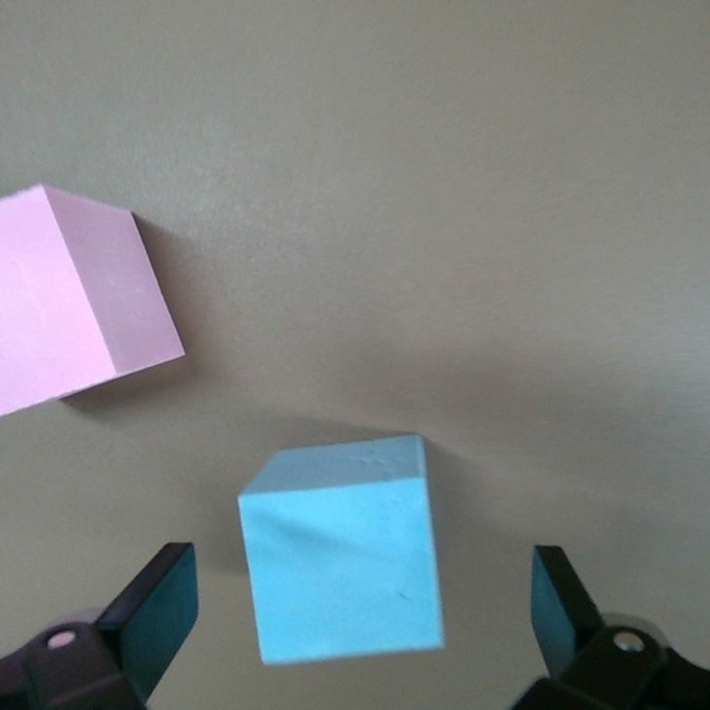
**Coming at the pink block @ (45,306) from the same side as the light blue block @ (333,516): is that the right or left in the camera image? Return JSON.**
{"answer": "right"}

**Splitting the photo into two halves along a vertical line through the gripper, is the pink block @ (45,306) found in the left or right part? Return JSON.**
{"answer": "left"}

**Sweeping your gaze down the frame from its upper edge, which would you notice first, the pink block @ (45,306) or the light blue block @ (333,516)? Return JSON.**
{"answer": "the pink block"}

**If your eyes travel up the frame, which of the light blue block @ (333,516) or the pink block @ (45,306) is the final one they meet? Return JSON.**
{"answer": "the pink block"}

